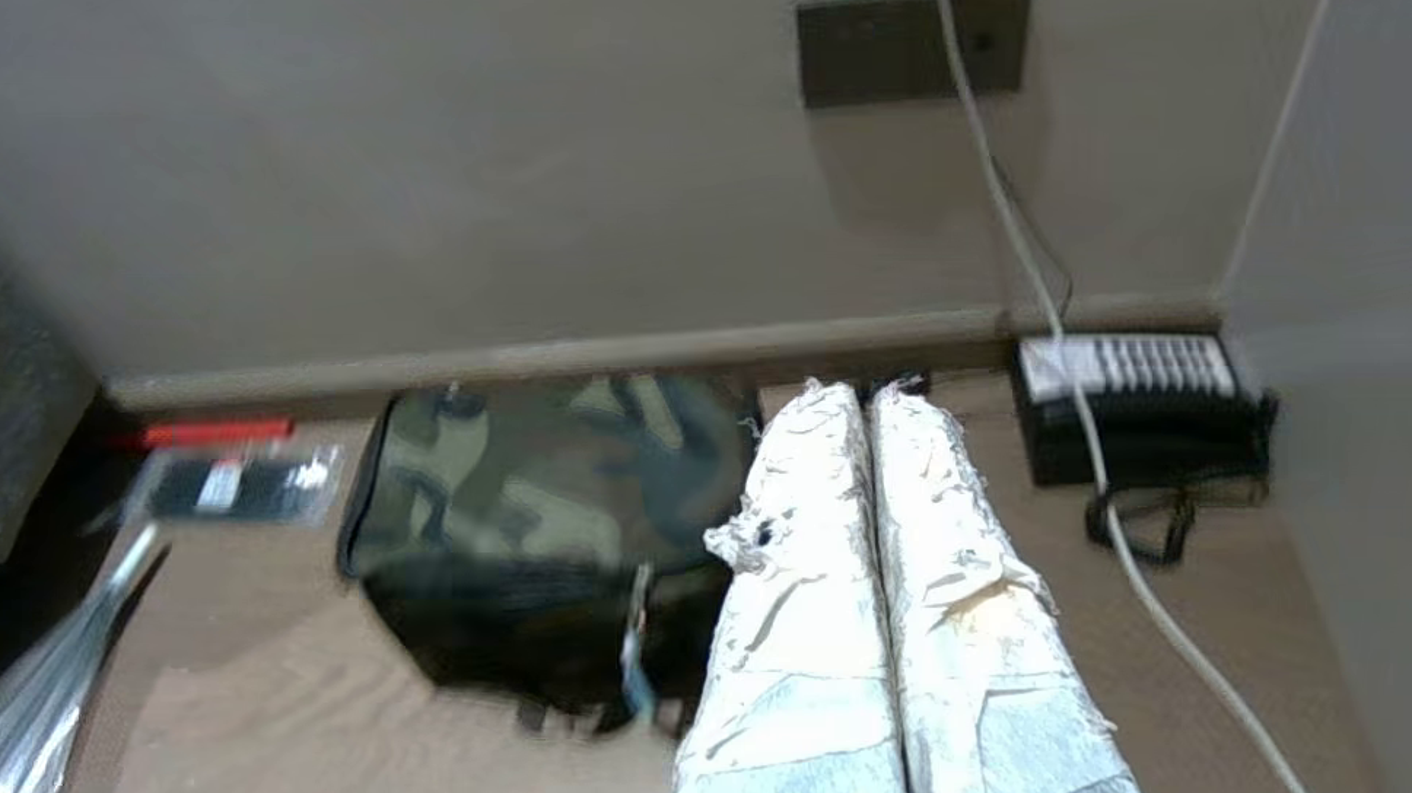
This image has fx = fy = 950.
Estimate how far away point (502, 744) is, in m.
0.778
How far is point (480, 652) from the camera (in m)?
0.733
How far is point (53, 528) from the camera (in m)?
0.959
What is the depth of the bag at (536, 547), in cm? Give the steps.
Physical span ~ 25.3 cm
Endpoints: (511, 690), (566, 383)
Span in the image = sqrt((566 - 511)**2 + (690 - 383)**2) = 312 px
Depth = focal length * physical span / span in the image = 950 * 25.3 / 312 = 77.0 cm
